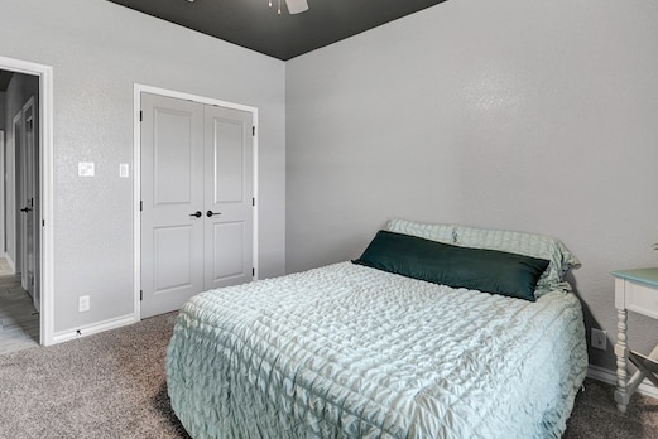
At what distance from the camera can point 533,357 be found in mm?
1410

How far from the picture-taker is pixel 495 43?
2.68 metres

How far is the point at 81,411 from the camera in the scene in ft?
6.05

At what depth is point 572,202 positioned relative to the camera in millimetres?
2399

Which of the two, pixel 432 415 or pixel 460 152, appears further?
pixel 460 152

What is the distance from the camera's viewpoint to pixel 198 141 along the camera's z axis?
352cm

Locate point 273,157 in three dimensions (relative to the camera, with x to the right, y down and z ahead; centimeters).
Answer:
(-64, -71, 420)

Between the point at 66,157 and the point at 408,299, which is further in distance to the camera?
the point at 66,157

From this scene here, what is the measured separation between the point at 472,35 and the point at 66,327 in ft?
12.3

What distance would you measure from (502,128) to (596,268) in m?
1.08

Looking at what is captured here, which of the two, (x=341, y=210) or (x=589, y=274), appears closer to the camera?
(x=589, y=274)

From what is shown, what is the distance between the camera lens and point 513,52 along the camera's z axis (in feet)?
8.53

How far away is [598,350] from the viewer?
7.68ft

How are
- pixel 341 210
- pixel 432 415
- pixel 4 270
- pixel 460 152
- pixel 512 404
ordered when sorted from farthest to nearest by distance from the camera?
pixel 4 270 > pixel 341 210 > pixel 460 152 > pixel 512 404 > pixel 432 415

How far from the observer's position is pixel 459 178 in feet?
9.47

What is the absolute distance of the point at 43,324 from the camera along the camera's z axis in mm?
2627

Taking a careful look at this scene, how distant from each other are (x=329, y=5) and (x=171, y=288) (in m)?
2.79

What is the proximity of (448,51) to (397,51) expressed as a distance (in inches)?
19.1

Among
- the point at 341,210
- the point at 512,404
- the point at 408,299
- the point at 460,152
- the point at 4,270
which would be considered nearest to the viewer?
the point at 512,404

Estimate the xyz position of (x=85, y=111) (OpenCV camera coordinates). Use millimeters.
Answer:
(-1865, -823, 2775)

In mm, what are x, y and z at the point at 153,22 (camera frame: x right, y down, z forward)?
(-1500, -1682, 3136)

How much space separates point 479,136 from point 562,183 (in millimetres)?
639

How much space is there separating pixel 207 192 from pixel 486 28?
8.93 feet
